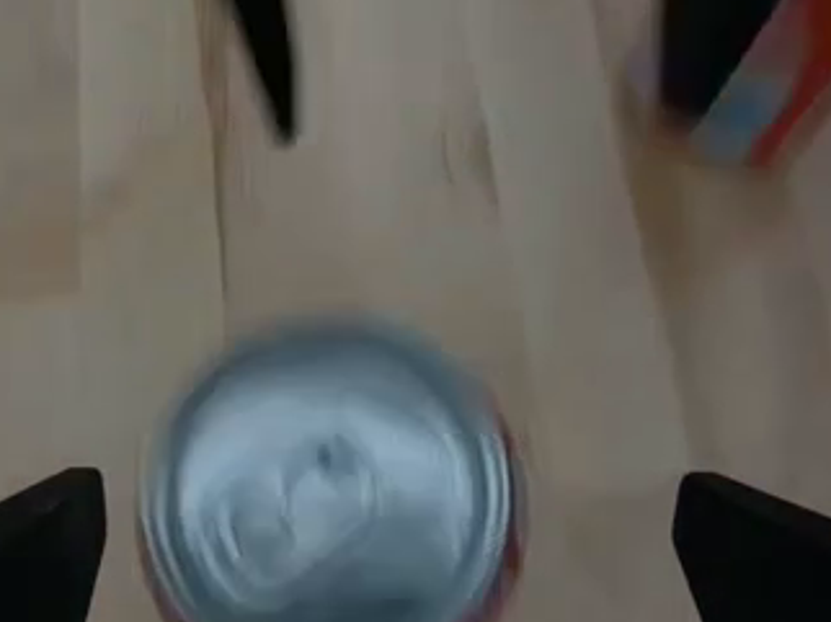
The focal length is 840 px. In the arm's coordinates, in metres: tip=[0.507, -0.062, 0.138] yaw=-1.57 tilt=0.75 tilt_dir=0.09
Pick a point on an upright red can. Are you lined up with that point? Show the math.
Upright red can: pixel (331, 512)
Going straight down, the gripper lands at: (400, 531)
Error right in the image ≈ -0.010 m
Error up in the image ≈ 0.003 m
Image right, in the arm's axes = (cos(yaw), sin(yaw)) = (cos(-1.57), sin(-1.57)) = (0.001, -1.000)
Image up, in the arm's axes = (-sin(yaw), cos(yaw)) = (1.000, 0.001)
Move = error right · image right + error up · image up = -0.010 · (0.001, -1.000) + 0.003 · (1.000, 0.001) = (0.003, 0.010) m
Target = tip + move = (0.507, -0.062) + (0.003, 0.010) = (0.510, -0.052) m
Length of the move = √(0.003² + 0.010²) = 0.010 m
Lined up (within 0.02 m)? 0.010 < 0.02, so yes
